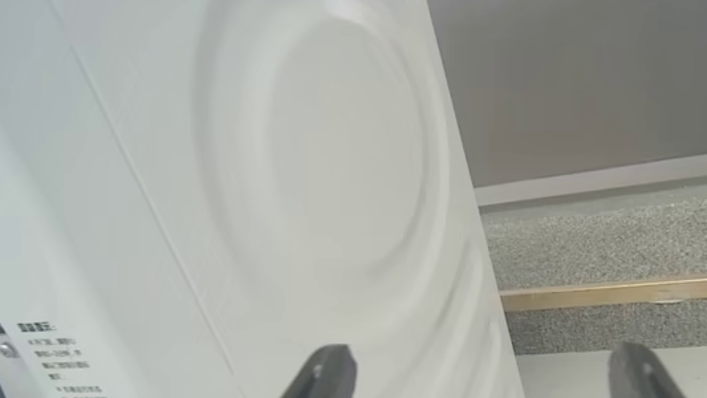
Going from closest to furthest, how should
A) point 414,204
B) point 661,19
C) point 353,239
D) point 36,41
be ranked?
point 36,41, point 353,239, point 414,204, point 661,19

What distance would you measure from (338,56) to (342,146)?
63mm

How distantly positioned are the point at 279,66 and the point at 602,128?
88.2 cm

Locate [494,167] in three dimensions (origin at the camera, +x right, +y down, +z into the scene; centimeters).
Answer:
(27.1, -6.1, 125.6)

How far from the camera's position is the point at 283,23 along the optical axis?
1.384 ft

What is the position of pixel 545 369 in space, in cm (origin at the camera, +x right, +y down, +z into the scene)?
(27.7, 24.9, 90.4)

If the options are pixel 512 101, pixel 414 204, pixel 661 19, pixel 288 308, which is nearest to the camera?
pixel 288 308

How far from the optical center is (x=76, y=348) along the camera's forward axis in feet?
1.020

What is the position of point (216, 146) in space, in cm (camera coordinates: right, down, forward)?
(-6.9, -2.6, 36.3)

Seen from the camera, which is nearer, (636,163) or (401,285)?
(401,285)

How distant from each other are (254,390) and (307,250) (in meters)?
0.094

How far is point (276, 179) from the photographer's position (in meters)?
0.401

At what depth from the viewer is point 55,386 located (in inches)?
13.00

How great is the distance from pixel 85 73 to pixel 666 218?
924 millimetres

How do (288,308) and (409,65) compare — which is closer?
(288,308)

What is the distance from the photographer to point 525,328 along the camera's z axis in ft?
3.094

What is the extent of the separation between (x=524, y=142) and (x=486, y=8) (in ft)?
0.816

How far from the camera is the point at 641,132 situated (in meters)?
1.119

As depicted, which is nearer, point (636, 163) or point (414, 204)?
point (414, 204)

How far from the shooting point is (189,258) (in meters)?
0.338

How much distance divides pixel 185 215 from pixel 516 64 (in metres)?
0.940

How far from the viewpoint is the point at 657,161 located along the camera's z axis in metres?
1.118

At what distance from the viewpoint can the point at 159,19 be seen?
1.122 feet
